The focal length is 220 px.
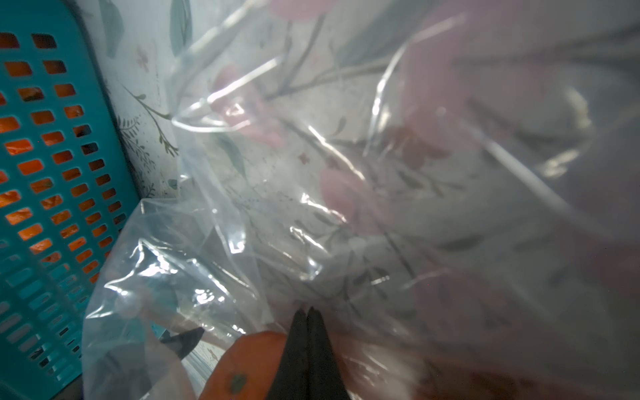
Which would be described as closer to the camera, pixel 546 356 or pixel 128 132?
pixel 546 356

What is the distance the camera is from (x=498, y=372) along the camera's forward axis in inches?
2.60

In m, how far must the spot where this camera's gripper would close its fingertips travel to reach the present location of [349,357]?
0.030

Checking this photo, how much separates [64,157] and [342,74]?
0.548ft

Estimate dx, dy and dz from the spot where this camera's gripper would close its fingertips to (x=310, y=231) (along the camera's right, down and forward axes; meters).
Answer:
(-0.001, -0.038, -0.007)

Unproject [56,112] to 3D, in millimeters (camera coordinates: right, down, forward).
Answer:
(-137, -42, 121)

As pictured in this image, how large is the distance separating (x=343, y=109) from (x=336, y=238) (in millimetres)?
42

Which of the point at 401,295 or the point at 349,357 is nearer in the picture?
the point at 401,295

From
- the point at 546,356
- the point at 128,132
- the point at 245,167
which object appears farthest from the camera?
the point at 128,132

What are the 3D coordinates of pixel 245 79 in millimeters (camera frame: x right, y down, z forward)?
(-22, -37, 76)

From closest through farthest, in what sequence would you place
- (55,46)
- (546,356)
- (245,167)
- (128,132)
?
1. (546,356)
2. (245,167)
3. (55,46)
4. (128,132)

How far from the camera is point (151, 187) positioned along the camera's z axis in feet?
0.539

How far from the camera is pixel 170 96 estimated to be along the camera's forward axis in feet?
0.346

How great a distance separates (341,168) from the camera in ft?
0.226

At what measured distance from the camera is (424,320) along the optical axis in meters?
0.074

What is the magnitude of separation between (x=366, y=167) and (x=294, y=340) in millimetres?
58

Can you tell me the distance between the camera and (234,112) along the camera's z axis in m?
0.086

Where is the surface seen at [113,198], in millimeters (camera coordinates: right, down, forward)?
(-141, 2, 160)

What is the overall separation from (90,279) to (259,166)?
171 millimetres

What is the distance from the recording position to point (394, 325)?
0.082m

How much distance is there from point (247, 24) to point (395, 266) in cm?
8.4

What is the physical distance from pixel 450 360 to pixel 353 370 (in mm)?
51

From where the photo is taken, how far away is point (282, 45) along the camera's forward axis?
0.211ft

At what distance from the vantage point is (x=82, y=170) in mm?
138

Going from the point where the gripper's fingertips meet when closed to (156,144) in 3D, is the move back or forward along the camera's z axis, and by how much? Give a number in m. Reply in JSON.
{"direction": "forward", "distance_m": 0.037}

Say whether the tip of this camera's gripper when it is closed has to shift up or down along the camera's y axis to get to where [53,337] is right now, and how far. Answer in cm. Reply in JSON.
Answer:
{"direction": "down", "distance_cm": 3.9}
